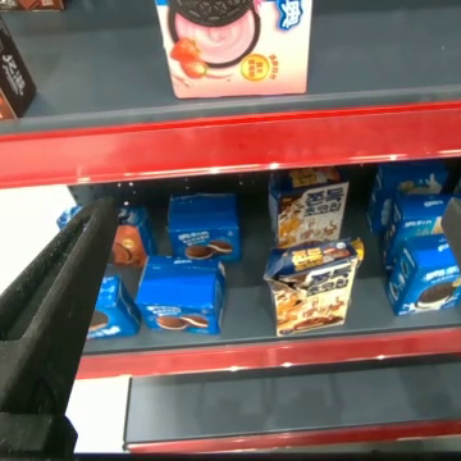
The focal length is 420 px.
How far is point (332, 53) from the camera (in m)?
0.323
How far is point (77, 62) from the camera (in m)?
0.333
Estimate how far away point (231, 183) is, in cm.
72.9
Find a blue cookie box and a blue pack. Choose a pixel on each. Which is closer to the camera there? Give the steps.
Blue cookie box: at (202, 215), depth ~ 64.0 cm
Blue pack: at (179, 296), depth ~ 55.6 cm
Compare the depths: 55.6 < 64.0
Answer: blue pack
